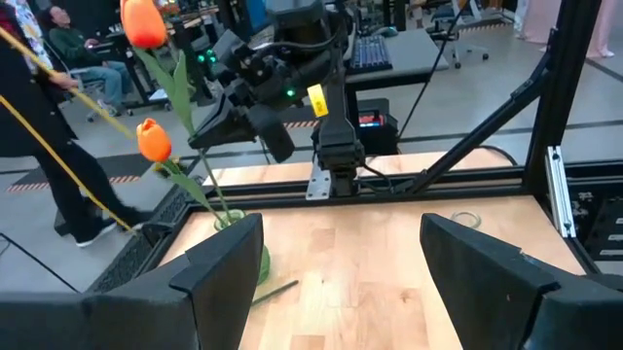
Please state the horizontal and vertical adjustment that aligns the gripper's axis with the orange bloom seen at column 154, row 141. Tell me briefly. Go 18.2 centimetres left and 2.2 centimetres down.
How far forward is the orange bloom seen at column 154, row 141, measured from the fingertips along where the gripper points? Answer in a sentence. Moving straight along its axis, the tool tip reaches the level of the orange bloom seen at column 154, row 141 after 23.2 centimetres.
